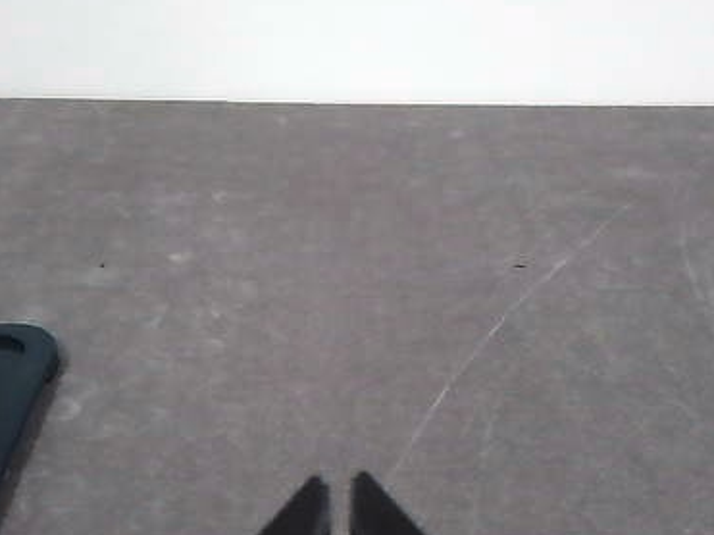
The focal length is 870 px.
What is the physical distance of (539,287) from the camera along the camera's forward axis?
44.9 cm

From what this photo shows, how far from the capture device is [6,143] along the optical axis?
597 mm

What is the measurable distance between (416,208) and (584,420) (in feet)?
0.69

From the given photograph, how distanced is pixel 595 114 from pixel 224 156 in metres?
0.31

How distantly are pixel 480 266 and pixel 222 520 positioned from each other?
0.23 m

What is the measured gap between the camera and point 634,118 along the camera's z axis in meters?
0.70

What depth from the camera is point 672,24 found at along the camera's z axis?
0.68 meters

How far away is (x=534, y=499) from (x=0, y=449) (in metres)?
0.19

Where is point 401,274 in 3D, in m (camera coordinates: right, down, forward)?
(0.023, 0.004, 0.456)

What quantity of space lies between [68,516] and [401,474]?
0.388 feet

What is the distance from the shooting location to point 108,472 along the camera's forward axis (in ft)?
1.03

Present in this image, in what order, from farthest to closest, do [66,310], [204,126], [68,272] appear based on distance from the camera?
[204,126]
[68,272]
[66,310]

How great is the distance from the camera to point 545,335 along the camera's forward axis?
1.343 ft

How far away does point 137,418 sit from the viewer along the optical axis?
0.34 metres

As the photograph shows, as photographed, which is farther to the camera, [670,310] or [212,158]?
[212,158]

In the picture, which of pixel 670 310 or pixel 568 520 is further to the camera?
pixel 670 310

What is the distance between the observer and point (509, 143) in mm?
642

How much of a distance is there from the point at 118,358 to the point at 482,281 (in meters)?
0.19

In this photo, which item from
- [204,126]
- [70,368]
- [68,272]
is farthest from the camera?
[204,126]

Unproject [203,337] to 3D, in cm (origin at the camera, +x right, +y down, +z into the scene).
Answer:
(-7.1, 3.2, 39.5)

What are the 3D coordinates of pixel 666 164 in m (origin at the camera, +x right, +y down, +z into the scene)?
(0.215, -0.071, 0.614)

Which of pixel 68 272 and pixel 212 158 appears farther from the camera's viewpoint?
pixel 212 158

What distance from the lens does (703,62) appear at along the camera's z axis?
694 mm
